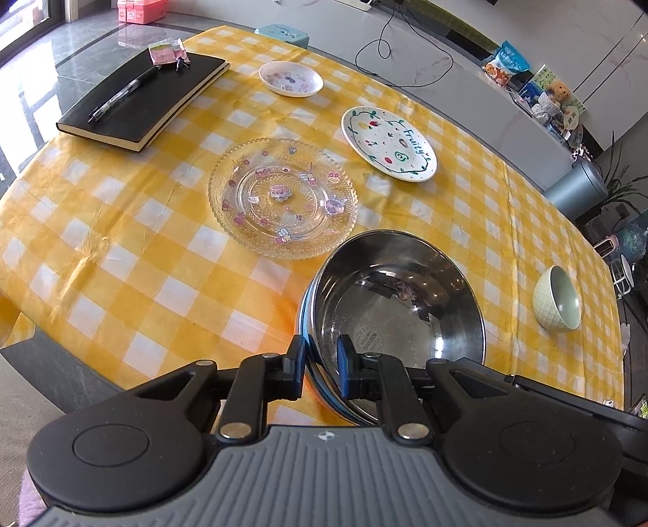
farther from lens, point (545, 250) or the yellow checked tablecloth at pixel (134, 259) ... point (545, 250)
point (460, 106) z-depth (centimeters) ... 127.9
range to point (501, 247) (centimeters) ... 38.7
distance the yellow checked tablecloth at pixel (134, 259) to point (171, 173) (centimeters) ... 9.9
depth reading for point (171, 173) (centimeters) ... 26.4
